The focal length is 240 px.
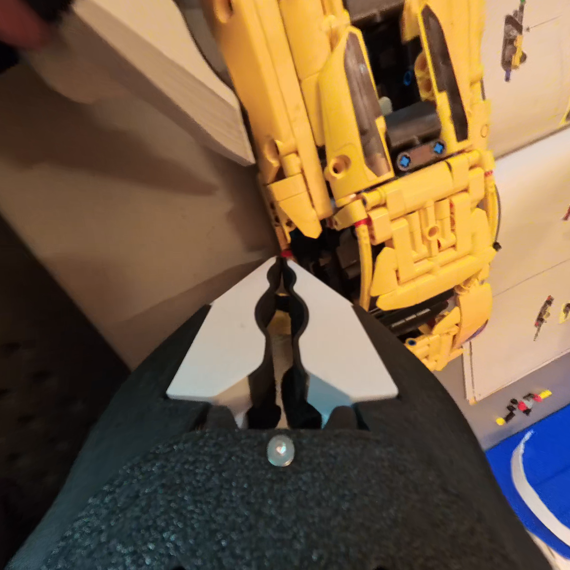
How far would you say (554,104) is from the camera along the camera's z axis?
0.15 m

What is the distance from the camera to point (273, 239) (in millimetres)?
163

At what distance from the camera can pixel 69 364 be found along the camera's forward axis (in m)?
0.14

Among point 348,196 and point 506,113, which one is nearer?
point 348,196

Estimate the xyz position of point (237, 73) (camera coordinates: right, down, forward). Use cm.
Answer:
(-1.9, -8.4, 9.5)

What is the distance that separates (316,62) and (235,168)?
0.222 feet

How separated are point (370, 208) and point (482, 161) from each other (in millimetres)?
57

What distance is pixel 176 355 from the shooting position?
7.5cm

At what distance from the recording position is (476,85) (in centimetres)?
11.2

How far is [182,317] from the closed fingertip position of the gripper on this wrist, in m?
0.08

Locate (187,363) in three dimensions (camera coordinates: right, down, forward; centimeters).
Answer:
(-2.9, 2.4, 7.2)

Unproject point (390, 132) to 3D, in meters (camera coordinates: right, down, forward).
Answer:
(0.042, -0.061, 0.096)

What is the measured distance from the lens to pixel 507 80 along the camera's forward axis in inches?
5.69

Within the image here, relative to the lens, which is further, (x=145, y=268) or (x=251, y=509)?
(x=145, y=268)

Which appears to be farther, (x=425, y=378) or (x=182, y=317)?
(x=182, y=317)

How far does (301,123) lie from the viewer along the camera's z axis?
0.10 meters

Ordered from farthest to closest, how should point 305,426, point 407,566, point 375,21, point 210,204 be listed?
point 305,426 > point 210,204 > point 375,21 > point 407,566

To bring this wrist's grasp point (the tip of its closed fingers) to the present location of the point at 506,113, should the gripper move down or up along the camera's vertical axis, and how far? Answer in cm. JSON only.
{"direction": "up", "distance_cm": 9.3}

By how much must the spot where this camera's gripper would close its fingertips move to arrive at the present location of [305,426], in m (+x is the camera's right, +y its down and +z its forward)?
(0.020, 0.146, 0.069)

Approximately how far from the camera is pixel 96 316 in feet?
0.50

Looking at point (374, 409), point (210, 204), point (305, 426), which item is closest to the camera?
point (374, 409)

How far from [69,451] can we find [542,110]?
380 millimetres

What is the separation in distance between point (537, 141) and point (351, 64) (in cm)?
18.0

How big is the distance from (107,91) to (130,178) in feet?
0.18

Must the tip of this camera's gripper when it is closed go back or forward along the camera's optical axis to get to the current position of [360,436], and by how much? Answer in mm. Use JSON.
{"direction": "back", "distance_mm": 101}

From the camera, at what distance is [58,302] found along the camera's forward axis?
13.7cm

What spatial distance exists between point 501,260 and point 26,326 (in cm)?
33.0
